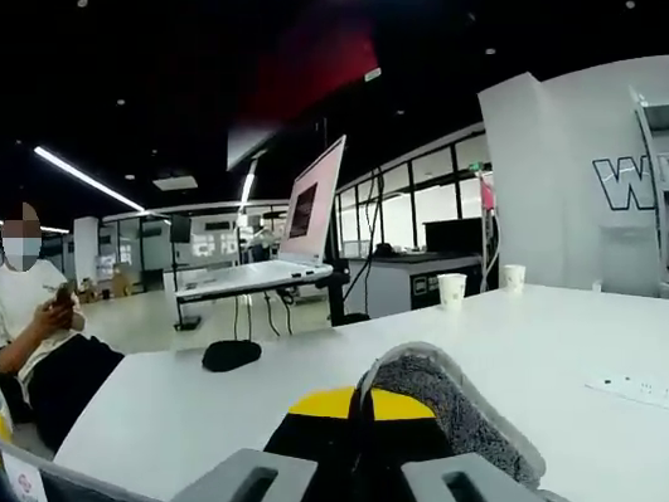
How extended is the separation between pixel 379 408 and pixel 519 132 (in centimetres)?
279.5

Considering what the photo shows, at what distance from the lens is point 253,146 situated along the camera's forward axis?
62.3cm

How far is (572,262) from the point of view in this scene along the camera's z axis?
5.164ft

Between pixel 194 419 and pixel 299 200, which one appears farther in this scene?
pixel 299 200

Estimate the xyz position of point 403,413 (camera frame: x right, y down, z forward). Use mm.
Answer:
(23, 56, 78)

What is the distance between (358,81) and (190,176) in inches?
207.28

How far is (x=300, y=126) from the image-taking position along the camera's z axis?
20.15 inches

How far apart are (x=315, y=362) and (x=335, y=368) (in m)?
0.04

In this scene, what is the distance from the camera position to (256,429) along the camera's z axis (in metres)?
0.21

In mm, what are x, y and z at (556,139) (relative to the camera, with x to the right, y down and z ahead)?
(1949, -1063, 1604)

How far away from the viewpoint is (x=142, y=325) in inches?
119.43

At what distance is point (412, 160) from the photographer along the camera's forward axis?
14.258 ft

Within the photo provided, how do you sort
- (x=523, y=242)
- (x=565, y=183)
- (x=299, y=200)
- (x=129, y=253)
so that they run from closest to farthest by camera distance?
1. (x=299, y=200)
2. (x=565, y=183)
3. (x=523, y=242)
4. (x=129, y=253)

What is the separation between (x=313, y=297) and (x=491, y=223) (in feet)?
10.01

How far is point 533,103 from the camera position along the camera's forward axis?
1.70m

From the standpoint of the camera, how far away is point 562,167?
1.60 m

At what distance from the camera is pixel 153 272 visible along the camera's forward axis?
16.649 ft

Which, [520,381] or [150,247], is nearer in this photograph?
[520,381]

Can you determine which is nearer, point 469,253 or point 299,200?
point 299,200

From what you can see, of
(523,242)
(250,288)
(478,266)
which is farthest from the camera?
(478,266)

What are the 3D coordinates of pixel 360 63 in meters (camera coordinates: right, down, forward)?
(0.035, -0.294, 0.338)

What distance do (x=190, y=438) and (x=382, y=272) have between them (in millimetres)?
2149

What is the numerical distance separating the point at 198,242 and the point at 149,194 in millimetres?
1861
